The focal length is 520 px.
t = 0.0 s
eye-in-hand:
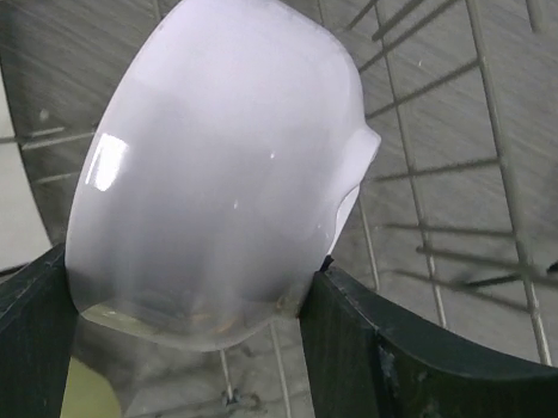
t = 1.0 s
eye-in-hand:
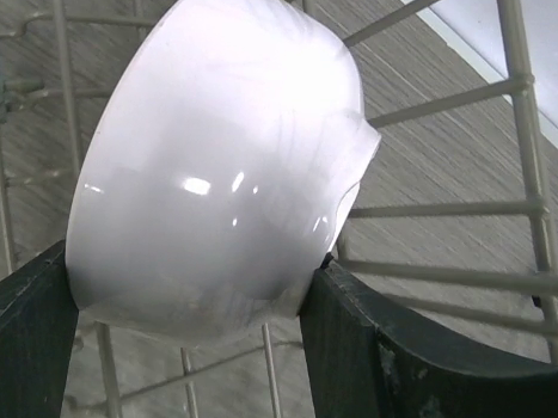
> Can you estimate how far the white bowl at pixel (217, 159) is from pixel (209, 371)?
6.5 inches
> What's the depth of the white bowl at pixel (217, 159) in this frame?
4.4 inches
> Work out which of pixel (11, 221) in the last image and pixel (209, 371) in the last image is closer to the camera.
pixel (11, 221) in the last image
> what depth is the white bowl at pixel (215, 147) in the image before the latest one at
4.3 inches
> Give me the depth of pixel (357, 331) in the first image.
3.7 inches
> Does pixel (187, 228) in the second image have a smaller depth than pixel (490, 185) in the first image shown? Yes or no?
yes
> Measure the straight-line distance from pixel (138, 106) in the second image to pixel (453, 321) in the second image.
11.0 inches
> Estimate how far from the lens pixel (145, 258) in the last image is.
4.5 inches
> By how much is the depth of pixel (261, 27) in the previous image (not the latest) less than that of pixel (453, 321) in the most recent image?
8.5 inches
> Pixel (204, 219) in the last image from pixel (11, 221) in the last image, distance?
5.4 inches
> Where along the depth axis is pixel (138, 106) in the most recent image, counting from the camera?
4.3 inches
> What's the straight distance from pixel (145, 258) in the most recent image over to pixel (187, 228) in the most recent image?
0.5 inches
